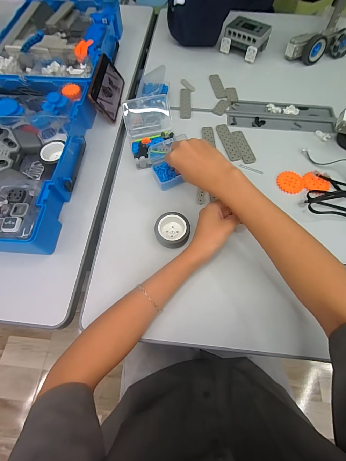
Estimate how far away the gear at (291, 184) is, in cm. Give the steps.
Edge pixels: (276, 182), (303, 182)
Real size ≈ 5.4 cm
Apparent size = 303 - 276 = 27 px
Focal length ≈ 230 px
Depth = focal length × real size / apparent size = 230 × 5.4 / 27 = 46.0 cm
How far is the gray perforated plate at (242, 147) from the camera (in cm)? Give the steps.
Edge pixels: (235, 131), (251, 164)
Real size ≈ 7.8 cm
Apparent size = √((251 - 235)² + (164 - 131)²) = 37 px
Depth = focal length × real size / apparent size = 230 × 7.8 / 37 = 48.5 cm
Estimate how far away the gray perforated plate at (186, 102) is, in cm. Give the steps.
Edge pixels: (185, 88), (185, 119)
Real size ≈ 7.3 cm
Apparent size = 119 - 88 = 31 px
Depth = focal length × real size / apparent size = 230 × 7.3 / 31 = 54.2 cm
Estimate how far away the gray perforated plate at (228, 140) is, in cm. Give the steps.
Edge pixels: (220, 124), (236, 161)
Real size ≈ 8.5 cm
Apparent size = √((236 - 220)² + (161 - 124)²) = 40 px
Depth = focal length × real size / apparent size = 230 × 8.5 / 40 = 48.9 cm
